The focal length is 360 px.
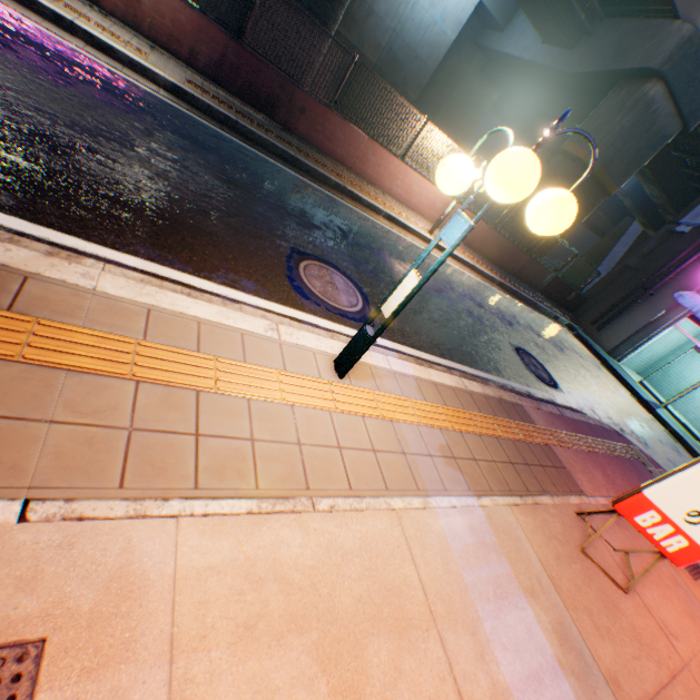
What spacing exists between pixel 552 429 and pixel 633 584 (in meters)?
2.31

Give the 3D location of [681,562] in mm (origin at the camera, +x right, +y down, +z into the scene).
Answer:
(3193, 2049, 3439)

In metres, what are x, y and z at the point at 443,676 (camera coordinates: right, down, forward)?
(0.51, 1.79, 1.95)

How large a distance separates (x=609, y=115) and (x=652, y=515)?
16549mm

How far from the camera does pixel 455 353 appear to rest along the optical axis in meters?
6.02

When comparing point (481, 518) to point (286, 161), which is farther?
point (286, 161)

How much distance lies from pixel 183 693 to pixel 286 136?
33.7 feet

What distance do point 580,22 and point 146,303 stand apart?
66.4 feet

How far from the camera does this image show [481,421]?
432 centimetres

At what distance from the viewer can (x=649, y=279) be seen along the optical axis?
15.2 meters

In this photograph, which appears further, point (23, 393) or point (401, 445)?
point (401, 445)

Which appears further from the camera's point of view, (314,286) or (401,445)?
(314,286)

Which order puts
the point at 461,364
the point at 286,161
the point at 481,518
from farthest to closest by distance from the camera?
the point at 286,161 → the point at 461,364 → the point at 481,518

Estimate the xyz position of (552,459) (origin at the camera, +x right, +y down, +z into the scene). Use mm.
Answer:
(2709, 1462, 4777)

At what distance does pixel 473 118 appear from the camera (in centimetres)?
2357

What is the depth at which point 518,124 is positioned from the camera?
34.8 metres

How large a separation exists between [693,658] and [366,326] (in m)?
4.53

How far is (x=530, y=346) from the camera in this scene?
31.1 ft

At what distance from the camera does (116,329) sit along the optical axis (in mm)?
2264

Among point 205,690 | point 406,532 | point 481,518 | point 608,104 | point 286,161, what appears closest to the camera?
point 205,690

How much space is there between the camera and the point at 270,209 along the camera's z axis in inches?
224

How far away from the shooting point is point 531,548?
10.5 ft

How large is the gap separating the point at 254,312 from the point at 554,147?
146 feet
